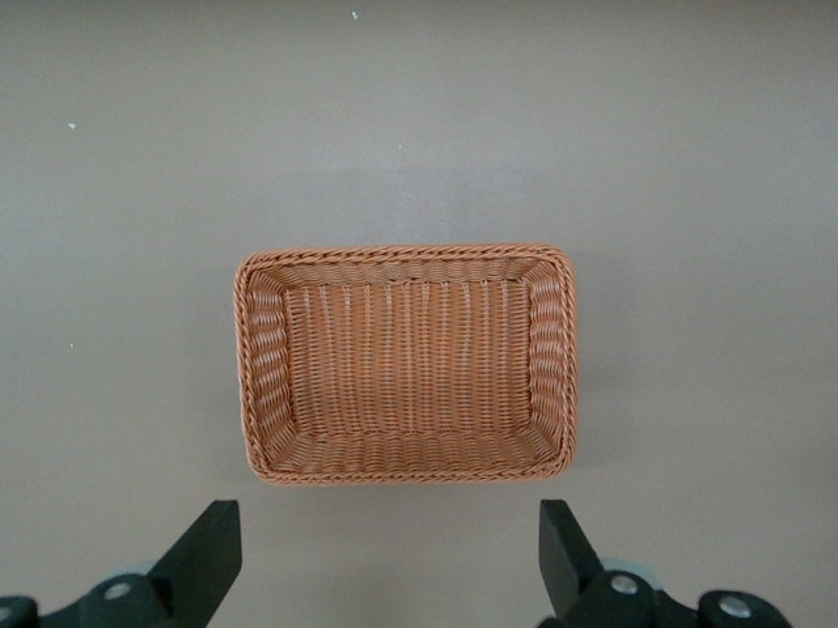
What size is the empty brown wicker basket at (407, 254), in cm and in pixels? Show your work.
Real size ~ 34.3 cm
Edge pixels: (238, 369), (576, 359)
Size in the image = sqrt((576 - 238)**2 + (369 - 359)**2) = 338 px
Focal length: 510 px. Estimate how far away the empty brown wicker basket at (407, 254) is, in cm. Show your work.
Depth = focal length * real size / size in the image = 510 * 34.3 / 338 = 51.8 cm
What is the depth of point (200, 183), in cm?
56.0
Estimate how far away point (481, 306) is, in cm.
56.6
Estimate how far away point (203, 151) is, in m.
0.556
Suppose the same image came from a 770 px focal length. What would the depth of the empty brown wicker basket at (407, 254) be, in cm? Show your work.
Depth = focal length * real size / size in the image = 770 * 34.3 / 338 = 78.1 cm
